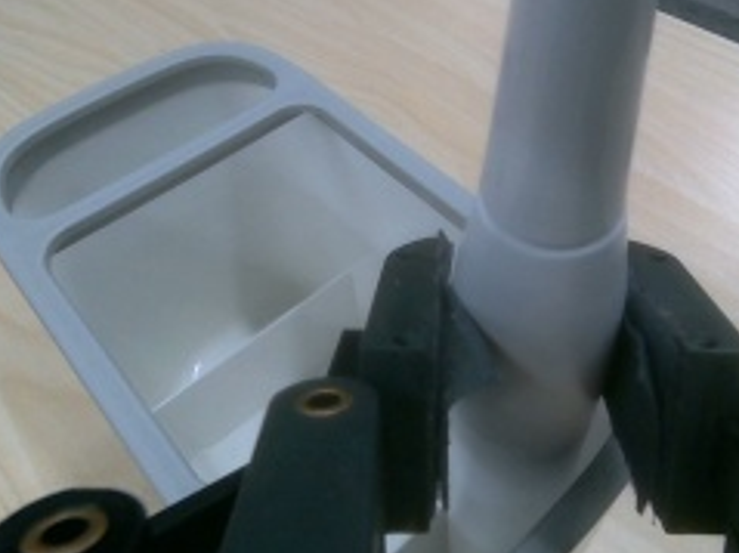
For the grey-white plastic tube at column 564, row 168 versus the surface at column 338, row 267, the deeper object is the surface at column 338, row 267.
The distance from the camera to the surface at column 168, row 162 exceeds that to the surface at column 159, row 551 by 0.09m.
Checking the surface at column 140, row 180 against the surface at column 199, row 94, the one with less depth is the surface at column 140, row 180.
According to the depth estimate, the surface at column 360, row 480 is 0.06m from the camera.
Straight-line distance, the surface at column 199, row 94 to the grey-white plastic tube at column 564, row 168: 0.13m.
